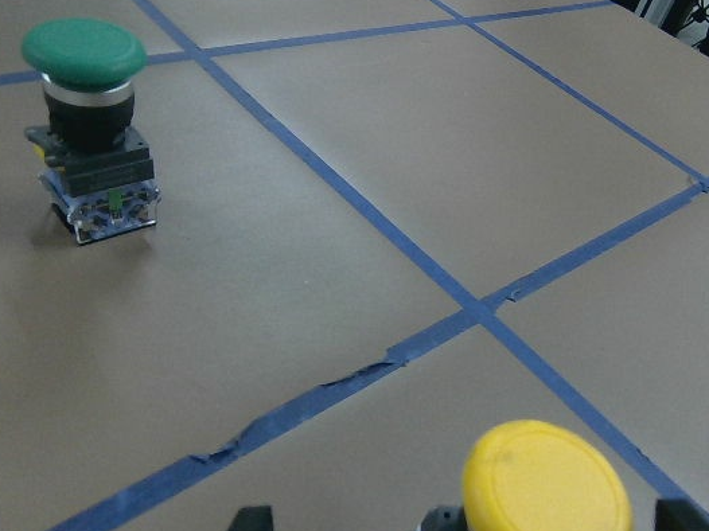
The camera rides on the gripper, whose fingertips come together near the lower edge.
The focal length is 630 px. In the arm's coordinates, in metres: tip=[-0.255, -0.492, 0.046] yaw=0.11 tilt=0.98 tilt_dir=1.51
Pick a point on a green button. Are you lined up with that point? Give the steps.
Green button: at (92, 55)
Spot straight below the gripper: (458, 516)
Error right in the image ~ -0.130 m
Error up in the image ~ 0.124 m
Image right, in the arm's axes = (cos(yaw), sin(yaw)) = (cos(0.11), sin(0.11)) = (0.994, 0.110)
Image up, in the arm's axes = (-sin(yaw), cos(yaw)) = (-0.110, 0.994)
Move = error right * image right + error up * image up = -0.130 * (0.994, 0.110) + 0.124 * (-0.110, 0.994) = (-0.143, 0.109) m
Goal = tip + move = (-0.255, -0.492) + (-0.143, 0.109) = (-0.398, -0.383) m
Length of the move = sqrt((-0.143)**2 + 0.109**2) = 0.180 m
Lined up (within 0.02 m)? 0.180 >= 0.02, so no
